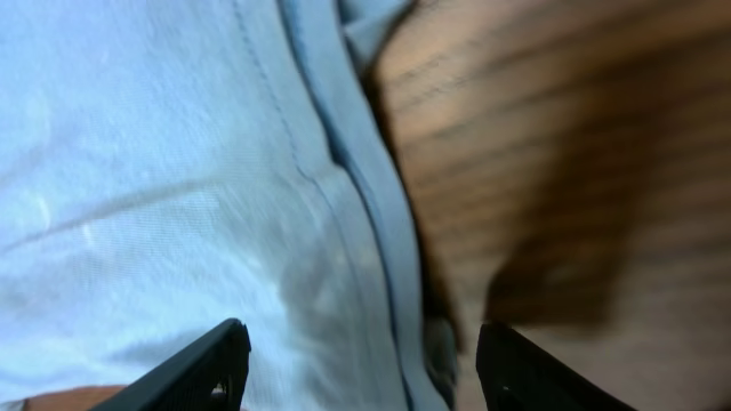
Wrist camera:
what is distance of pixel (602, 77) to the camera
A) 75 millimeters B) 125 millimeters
A
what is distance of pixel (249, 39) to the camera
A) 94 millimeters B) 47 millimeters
A
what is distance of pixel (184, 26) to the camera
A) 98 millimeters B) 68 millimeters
A
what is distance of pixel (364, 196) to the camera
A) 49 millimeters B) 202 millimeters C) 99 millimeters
C
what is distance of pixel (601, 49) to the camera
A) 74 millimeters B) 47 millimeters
A
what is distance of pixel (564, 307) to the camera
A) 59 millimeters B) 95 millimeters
B
